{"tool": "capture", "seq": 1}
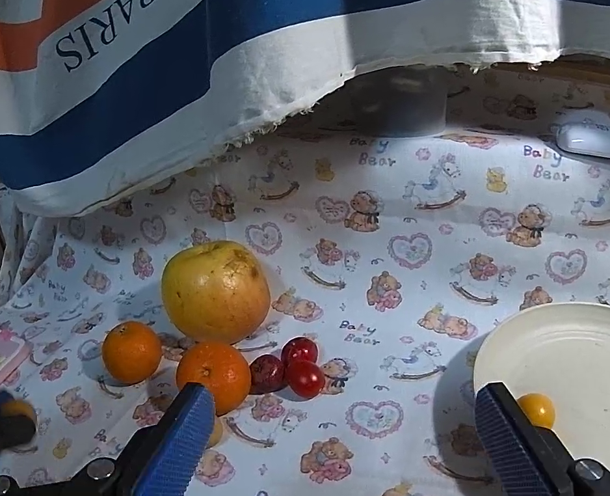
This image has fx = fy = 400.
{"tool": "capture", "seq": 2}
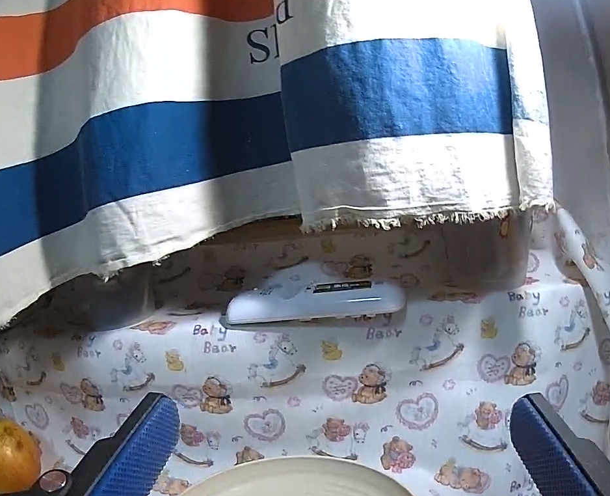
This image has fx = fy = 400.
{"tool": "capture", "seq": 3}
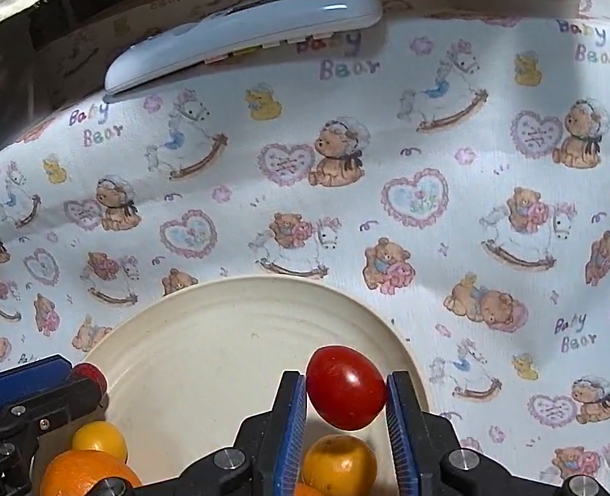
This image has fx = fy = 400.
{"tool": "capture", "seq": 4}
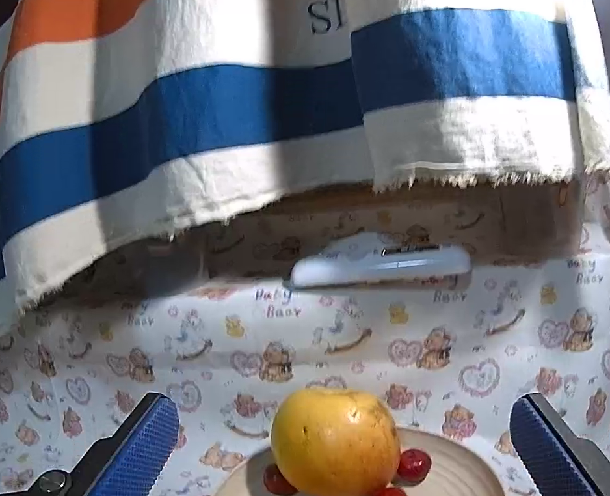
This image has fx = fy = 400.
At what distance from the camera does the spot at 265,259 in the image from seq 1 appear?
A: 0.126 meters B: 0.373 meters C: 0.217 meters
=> B
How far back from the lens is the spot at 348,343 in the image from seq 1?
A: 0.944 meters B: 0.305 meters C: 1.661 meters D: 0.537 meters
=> B
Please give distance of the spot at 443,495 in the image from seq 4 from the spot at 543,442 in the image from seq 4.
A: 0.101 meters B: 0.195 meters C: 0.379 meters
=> B
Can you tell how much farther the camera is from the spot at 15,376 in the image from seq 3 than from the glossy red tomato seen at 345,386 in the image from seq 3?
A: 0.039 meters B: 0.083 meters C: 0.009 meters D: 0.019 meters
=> A
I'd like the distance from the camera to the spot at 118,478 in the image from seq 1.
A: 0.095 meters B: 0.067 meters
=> B
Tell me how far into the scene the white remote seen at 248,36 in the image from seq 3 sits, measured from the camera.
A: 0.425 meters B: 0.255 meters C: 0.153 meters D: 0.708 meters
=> C
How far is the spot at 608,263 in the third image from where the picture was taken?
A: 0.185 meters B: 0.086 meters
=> A
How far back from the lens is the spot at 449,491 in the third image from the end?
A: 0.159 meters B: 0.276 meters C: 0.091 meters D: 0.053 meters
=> B
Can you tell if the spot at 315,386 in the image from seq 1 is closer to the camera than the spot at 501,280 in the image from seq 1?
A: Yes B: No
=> A
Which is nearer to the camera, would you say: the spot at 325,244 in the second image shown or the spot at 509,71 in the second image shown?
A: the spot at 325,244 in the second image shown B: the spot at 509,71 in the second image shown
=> B
